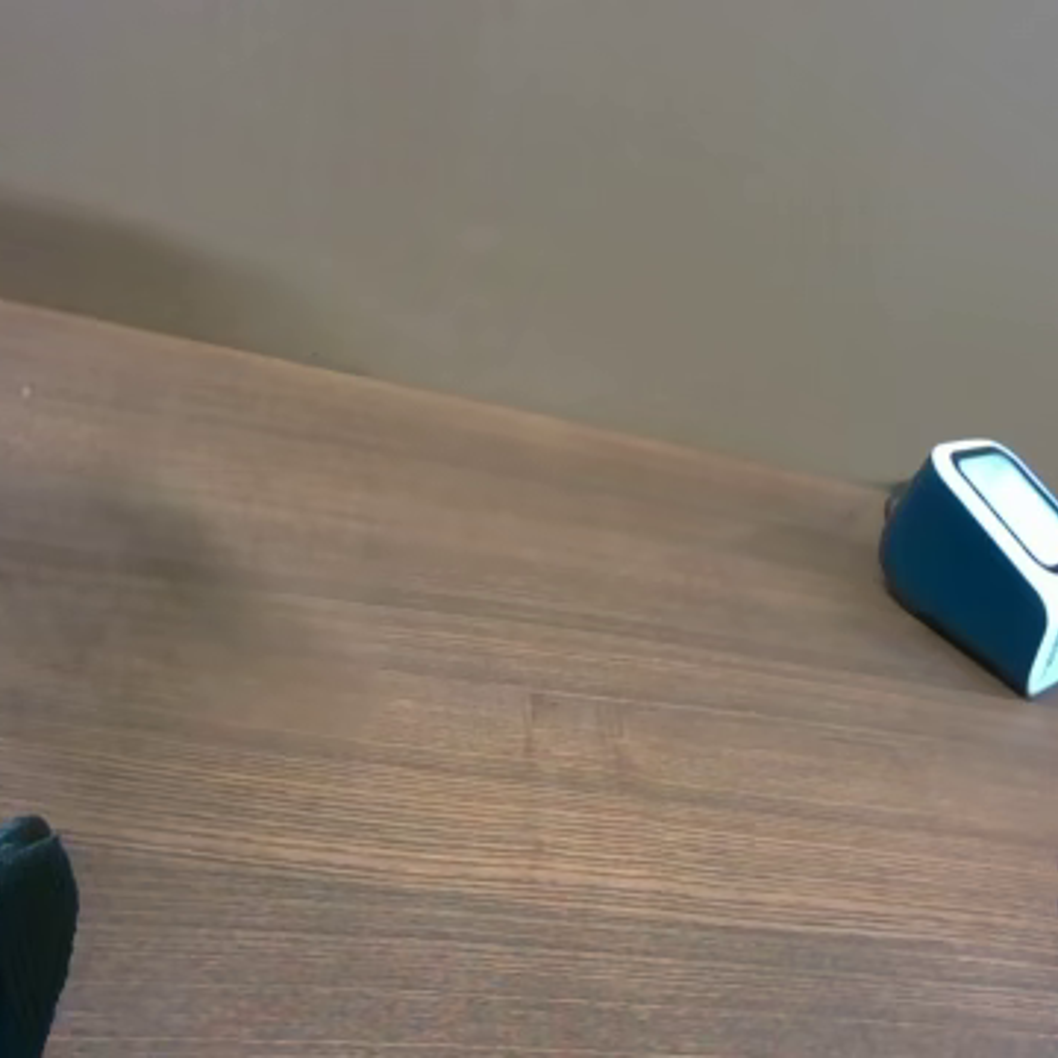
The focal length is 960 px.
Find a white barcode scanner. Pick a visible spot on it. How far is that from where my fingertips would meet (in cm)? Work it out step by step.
Where the fingertips would meet: at (563, 868), depth ~ 9.5 cm
White barcode scanner: at (994, 568), depth ~ 48.4 cm
Ahead = object depth - fingertip depth = 48.4 - 9.5 = 38.9 cm
Right of the fingertips ~ 21.5 cm
Down from the fingertips ~ -1.5 cm
Distance = sqrt(ahead**2 + right**2 + down**2) = sqrt(38.9**2 + 21.5**2 + (-1.5)**2) = 44.5 cm
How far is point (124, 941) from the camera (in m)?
0.250
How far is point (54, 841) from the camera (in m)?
0.088
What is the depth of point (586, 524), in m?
0.517
